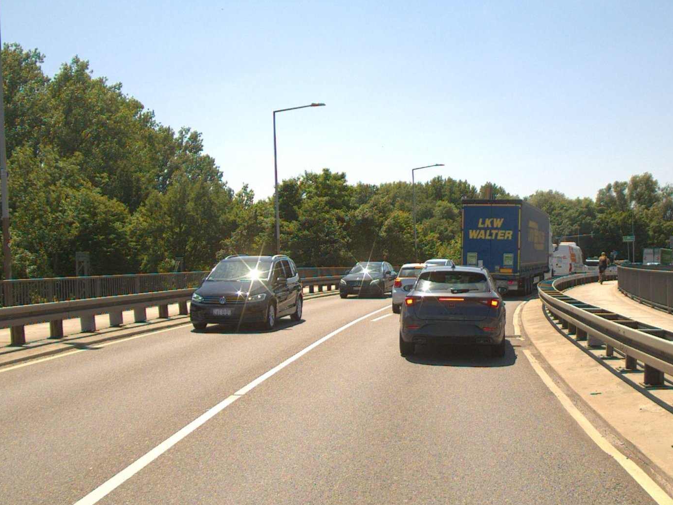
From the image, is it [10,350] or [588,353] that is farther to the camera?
[10,350]

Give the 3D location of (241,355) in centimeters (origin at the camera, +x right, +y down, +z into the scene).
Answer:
(-160, 165, 1344)

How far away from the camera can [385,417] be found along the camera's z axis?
7901 mm

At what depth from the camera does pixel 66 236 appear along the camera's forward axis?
6169 cm

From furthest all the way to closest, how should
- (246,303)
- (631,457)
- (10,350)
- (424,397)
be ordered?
(246,303), (10,350), (424,397), (631,457)

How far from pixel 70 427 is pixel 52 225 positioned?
58.2 metres

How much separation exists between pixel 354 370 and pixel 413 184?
172 feet

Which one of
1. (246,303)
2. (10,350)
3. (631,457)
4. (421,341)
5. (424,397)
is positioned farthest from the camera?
(246,303)

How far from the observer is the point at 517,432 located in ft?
23.4

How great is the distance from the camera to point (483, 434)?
7.12 meters

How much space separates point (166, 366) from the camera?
467 inches

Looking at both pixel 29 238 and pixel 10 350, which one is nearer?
pixel 10 350

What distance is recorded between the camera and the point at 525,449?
644 cm

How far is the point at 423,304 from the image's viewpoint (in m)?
12.0

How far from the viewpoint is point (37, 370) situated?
11.6 metres

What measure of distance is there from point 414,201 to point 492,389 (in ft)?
177

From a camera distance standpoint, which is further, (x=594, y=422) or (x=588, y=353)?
(x=588, y=353)

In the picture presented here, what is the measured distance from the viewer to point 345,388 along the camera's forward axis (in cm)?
975

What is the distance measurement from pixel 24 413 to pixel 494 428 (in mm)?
4832

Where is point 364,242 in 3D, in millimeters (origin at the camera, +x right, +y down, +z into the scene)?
(2187, -779, 61512)

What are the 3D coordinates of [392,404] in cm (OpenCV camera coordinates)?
(62, 159, 861)

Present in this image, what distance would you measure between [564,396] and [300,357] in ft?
16.7

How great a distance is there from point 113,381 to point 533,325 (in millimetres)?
10581
